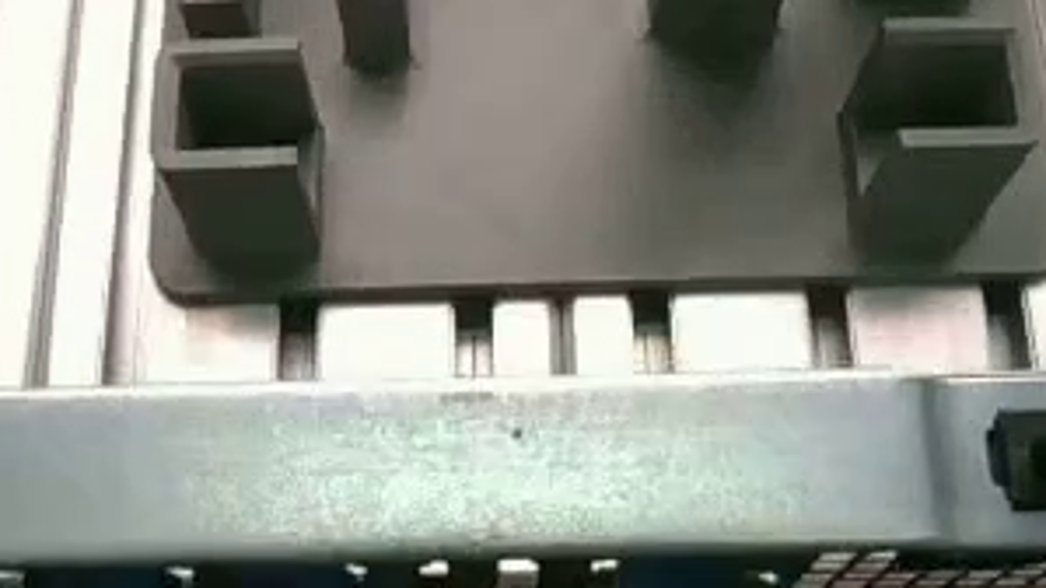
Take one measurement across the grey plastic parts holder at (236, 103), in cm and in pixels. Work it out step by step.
Actual span ≈ 5.2 cm
Edges: (236, 40), (236, 267)
Apparent span = 267 − 40 = 227 px
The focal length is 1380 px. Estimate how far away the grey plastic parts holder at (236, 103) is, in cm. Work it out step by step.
Depth = focal length × actual span ÷ apparent span = 1380 × 5.2 ÷ 227 = 31.6 cm
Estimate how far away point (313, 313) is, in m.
0.319
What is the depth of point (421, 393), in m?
0.125
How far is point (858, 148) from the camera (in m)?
0.310
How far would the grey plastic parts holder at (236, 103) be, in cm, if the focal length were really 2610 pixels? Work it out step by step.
Depth = focal length × actual span ÷ apparent span = 2610 × 5.2 ÷ 227 = 59.8 cm
